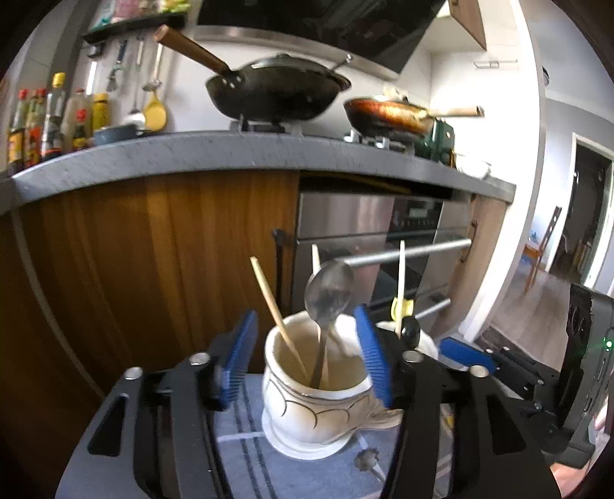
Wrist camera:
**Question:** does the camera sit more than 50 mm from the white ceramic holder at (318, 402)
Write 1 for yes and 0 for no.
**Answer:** 1

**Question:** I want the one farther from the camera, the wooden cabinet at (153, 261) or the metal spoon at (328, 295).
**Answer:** the wooden cabinet

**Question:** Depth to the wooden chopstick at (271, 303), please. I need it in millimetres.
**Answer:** 156 mm

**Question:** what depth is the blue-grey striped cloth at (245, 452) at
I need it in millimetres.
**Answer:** 181 mm

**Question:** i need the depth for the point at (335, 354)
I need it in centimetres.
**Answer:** 18.6 cm

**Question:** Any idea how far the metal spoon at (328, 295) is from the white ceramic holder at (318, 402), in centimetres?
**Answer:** 7.7 cm

